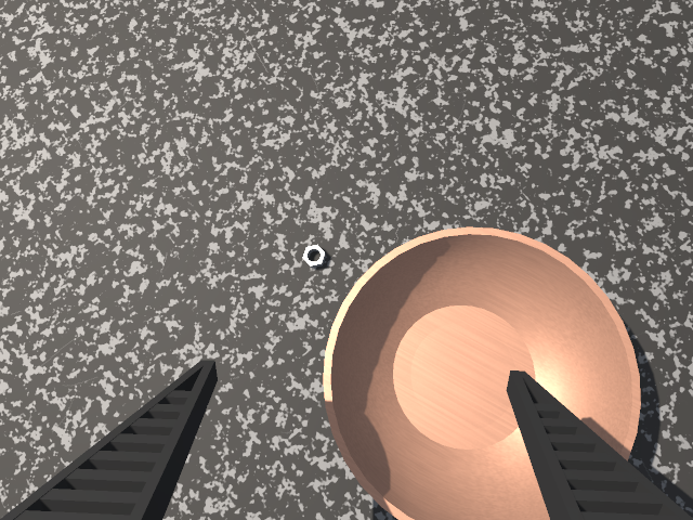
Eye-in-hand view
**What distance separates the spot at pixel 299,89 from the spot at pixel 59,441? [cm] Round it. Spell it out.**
Twenty-one centimetres

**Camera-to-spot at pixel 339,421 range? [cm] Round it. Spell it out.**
Nineteen centimetres

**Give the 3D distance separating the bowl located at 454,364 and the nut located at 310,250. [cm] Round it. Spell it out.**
Nine centimetres

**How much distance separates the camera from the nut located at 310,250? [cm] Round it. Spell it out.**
Twenty-four centimetres

